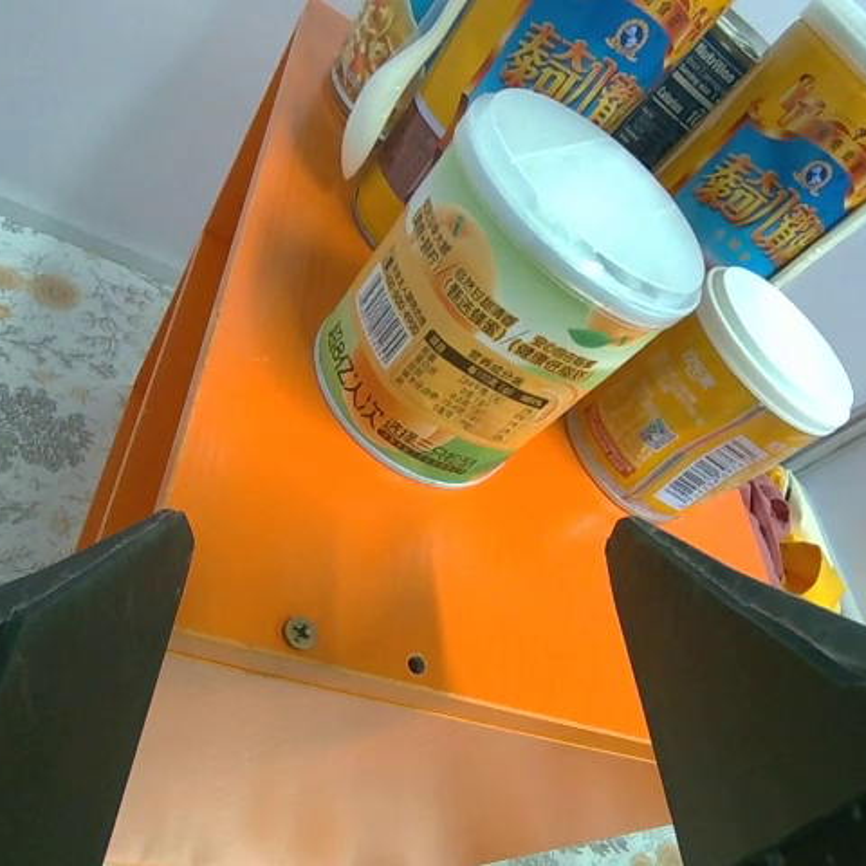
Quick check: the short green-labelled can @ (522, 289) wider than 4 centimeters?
yes
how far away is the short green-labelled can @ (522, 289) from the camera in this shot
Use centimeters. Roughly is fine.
approximately 16 centimeters
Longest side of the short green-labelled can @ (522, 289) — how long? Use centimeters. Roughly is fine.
approximately 11 centimeters
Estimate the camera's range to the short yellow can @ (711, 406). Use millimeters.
approximately 222 millimeters
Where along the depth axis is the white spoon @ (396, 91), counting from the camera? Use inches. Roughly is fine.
approximately 9 inches
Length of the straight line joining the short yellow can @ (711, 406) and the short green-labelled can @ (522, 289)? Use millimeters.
approximately 99 millimeters
